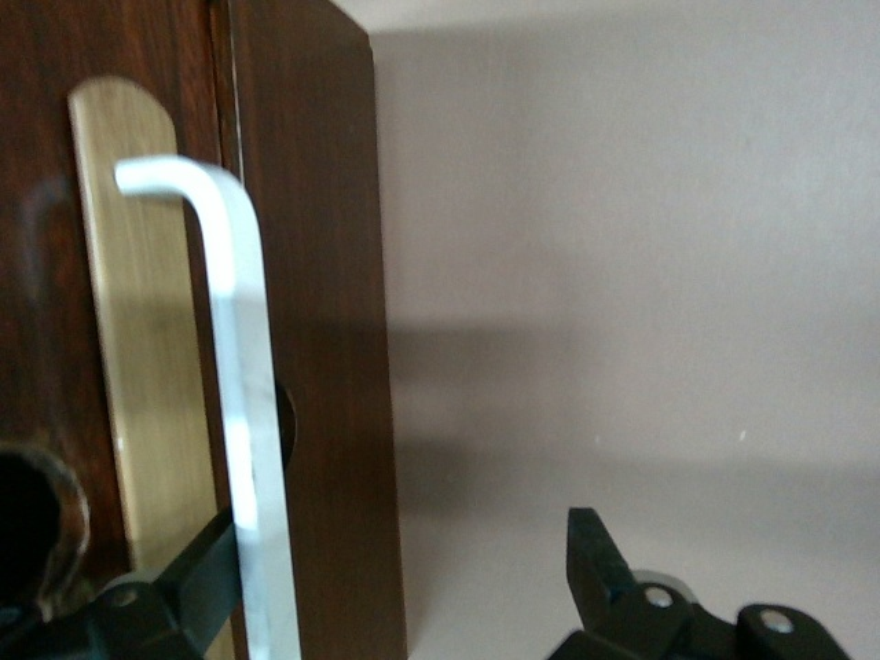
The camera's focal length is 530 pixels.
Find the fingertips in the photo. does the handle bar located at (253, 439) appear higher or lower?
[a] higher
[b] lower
a
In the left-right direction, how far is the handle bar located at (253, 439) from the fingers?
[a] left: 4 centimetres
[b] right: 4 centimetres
a
